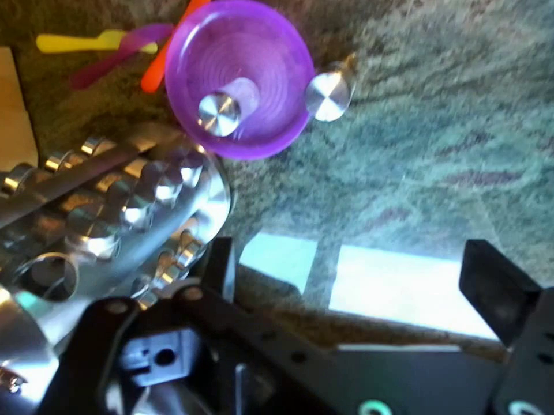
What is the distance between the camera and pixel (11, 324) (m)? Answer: About 0.304 m from the camera.
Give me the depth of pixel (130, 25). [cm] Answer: I'd estimate 51.8 cm.
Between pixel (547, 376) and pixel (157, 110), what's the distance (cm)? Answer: Just about 54.6 cm.
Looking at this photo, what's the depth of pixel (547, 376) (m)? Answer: It's roughly 0.080 m from the lens.
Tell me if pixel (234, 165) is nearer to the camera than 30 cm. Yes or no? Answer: No.
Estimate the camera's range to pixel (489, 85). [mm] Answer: Pixel (489, 85) sits about 453 mm away.
